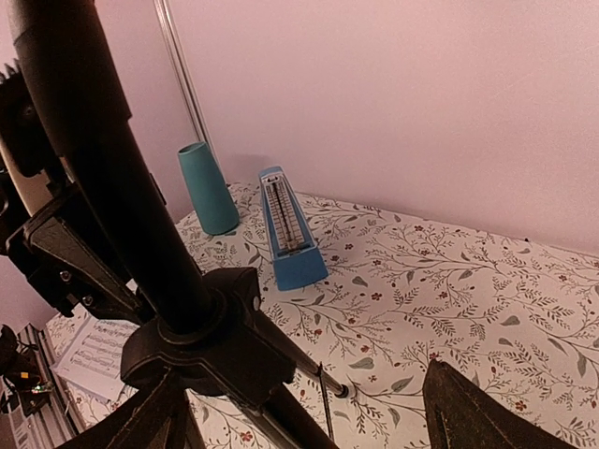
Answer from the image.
Operator: How far is the spot at pixel [195, 397] located from the spot at pixel [309, 310], in centimeters?
Robot: 22.6 cm
Operator: Please compute the straight-line distance between the spot at pixel [456, 324] and the spot at pixel [424, 354]. Use centimeters.
Robot: 7.1 cm
Operator: quick check: the spot at pixel [309, 310] or the spot at pixel [377, 356] closer to cam?
Robot: the spot at pixel [377, 356]
Operator: I want to know how far the spot at pixel [553, 57] is from the spot at pixel [402, 377]. Use centimeters.
Robot: 51.3 cm
Operator: the depth at the spot at pixel [456, 324], in centimeters?
Robot: 40.8 cm
Operator: depth of the spot at pixel [402, 377]
Use centimeters.
Robot: 36.4 cm
Operator: How far away does the spot at pixel [424, 354] sit from the point where this was shot, in centimeters?
Robot: 38.3 cm
